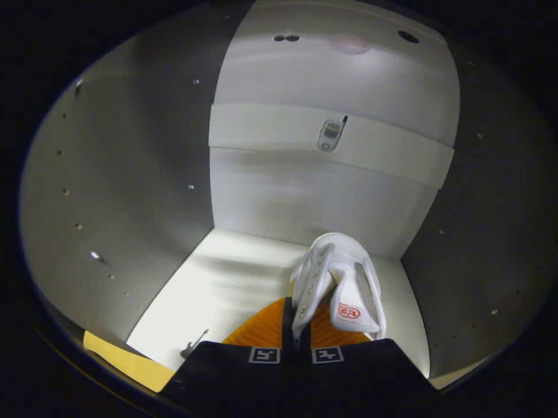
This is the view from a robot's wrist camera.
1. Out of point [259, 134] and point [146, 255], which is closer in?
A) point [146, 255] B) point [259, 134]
A
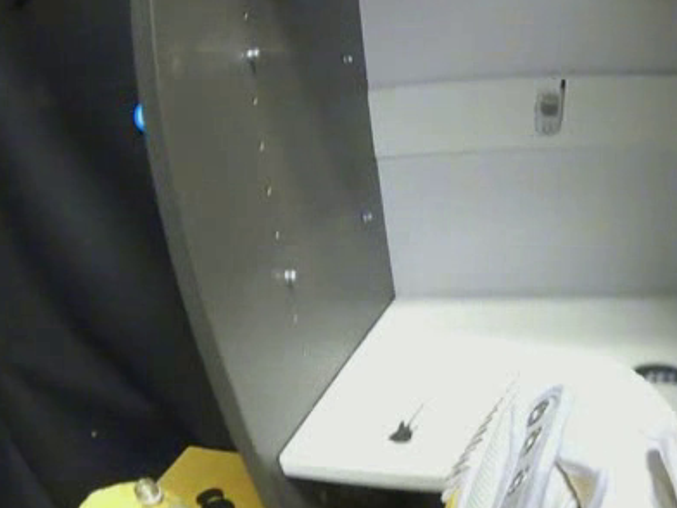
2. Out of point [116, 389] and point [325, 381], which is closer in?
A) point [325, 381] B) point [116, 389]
A
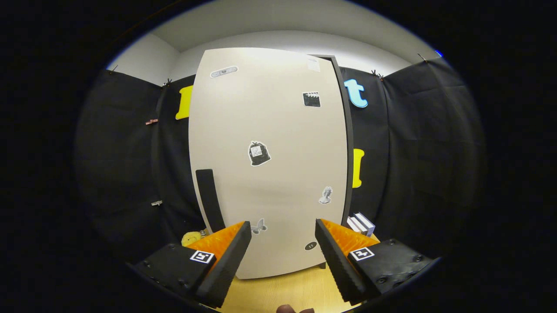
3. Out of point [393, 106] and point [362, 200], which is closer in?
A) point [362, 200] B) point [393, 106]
B
